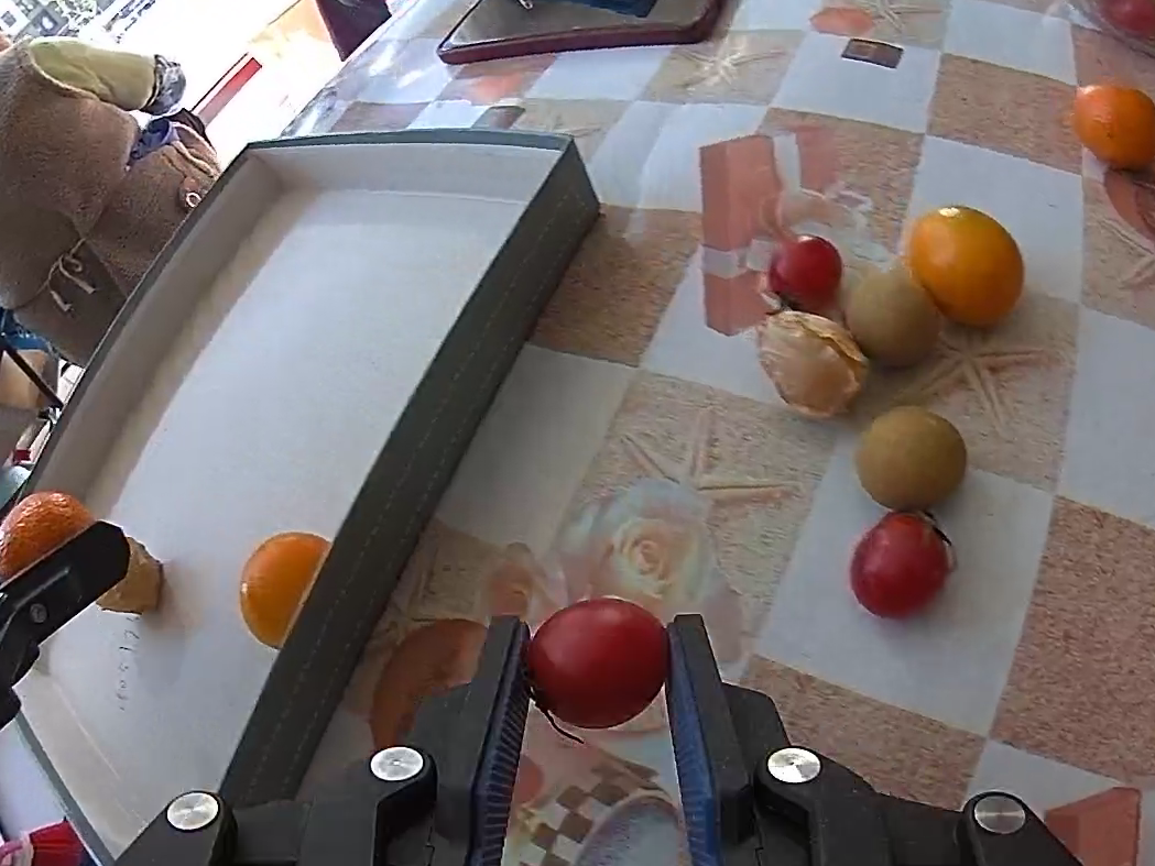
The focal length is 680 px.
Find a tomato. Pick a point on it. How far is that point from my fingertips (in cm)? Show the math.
Where the fingertips would meet: at (603, 648), depth: about 12.9 cm
Tomato: at (597, 661), depth: about 11.0 cm
Ahead = object depth - fingertip depth = 11.0 - 12.9 = -1.9 cm
Right of the fingertips: about -0.1 cm
Down from the fingertips: about -0.3 cm
Distance = sqrt(ahead^2 + right^2 + down^2) = sqrt((-1.9)^2 + (-0.1)^2 + (-0.3)^2) = 1.9 cm
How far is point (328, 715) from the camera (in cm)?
18.4
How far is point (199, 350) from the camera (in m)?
0.28
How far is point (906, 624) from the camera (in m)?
0.15
